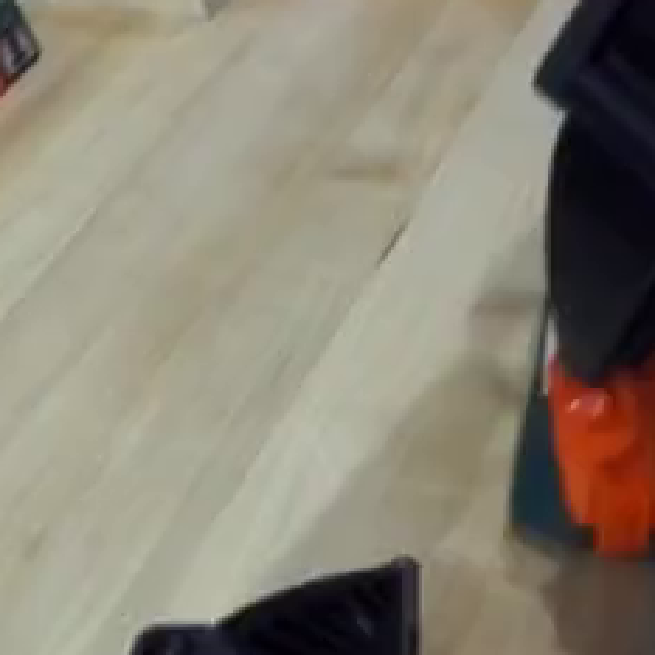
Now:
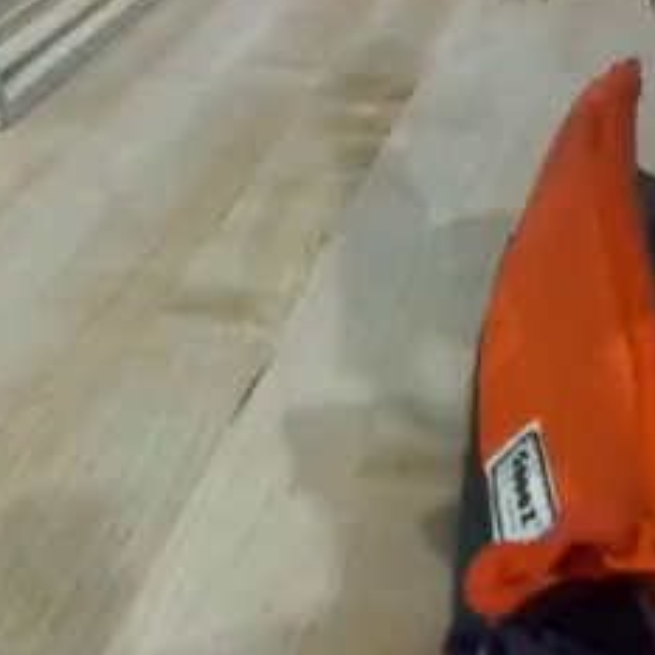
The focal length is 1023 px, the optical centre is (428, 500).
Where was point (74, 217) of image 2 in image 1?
[263, 95]
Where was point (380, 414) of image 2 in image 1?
[497, 261]
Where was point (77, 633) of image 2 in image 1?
[245, 432]
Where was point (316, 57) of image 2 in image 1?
out of view
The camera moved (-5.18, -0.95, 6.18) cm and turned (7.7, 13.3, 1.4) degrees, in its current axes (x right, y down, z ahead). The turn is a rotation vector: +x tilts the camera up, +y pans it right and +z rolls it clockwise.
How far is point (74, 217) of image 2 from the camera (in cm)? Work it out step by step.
In image 1: (263, 95)
Lens distortion: small
Without the rotation = (263, 95) rotated by (-7.7, -13.3, -1.4) degrees = (9, 233)
Disparity in x = 9 - 74 = -65 px
Pixels from centre = 9 - 428 = -419 px
Depth = (focal length * move right - pixels from centre * move ahead) / disparity = (1023 * (-5.18) - (-419) * 6.18) / (-65) = (-5299.14 - (-2589.42)) / (-65) = -2709.72 / (-65) = 41.7 cm
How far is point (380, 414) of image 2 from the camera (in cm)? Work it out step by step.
In image 1: (497, 261)
Lens distortion: small
Without the rotation = (497, 261) rotated by (-7.7, -13.3, -1.4) degrees = (254, 402)
Disparity in x = 254 - 380 = -126 px
Pixels from centre = 254 - 428 = -174 px
Depth = (focal length * move right - pixels from centre * move ahead) / disparity = (1023 * (-5.18) - (-174) * 6.18) / (-126) = (-5299.14 - (-1075.32)) / (-126) = -4223.82 / (-126) = 33.5 cm
